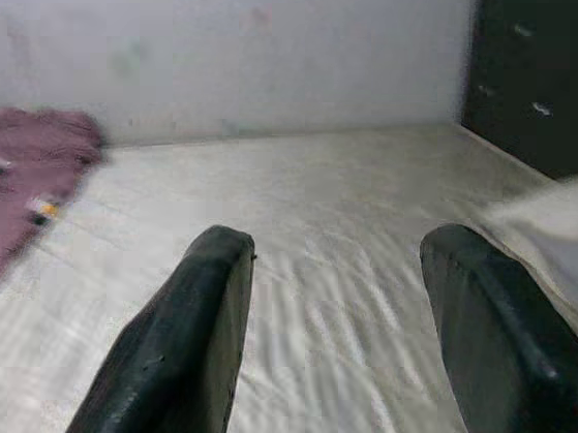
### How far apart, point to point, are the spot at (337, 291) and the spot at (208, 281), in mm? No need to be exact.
672

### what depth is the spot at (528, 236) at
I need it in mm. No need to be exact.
732

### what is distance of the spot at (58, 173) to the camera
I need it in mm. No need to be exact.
1168

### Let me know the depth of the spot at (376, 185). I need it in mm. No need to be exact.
1085

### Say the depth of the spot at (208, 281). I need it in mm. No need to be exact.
73

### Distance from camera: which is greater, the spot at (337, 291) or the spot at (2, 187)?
spot at (2, 187)

